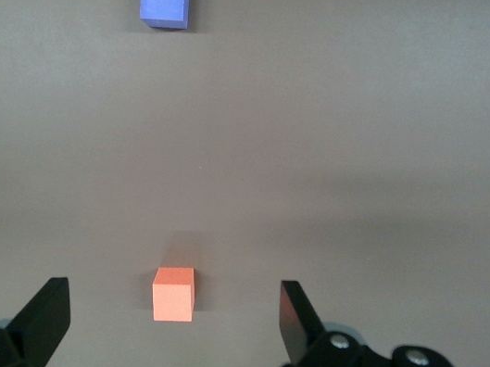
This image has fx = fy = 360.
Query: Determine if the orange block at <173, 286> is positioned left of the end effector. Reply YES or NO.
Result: YES.
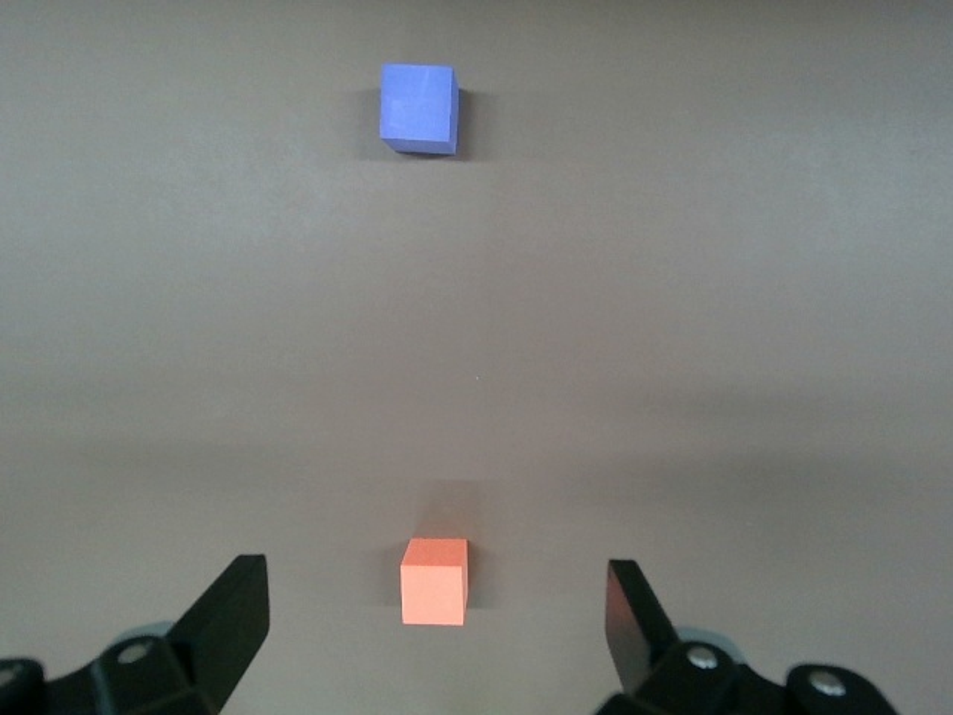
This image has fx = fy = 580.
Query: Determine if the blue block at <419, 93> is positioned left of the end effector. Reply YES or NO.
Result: YES.
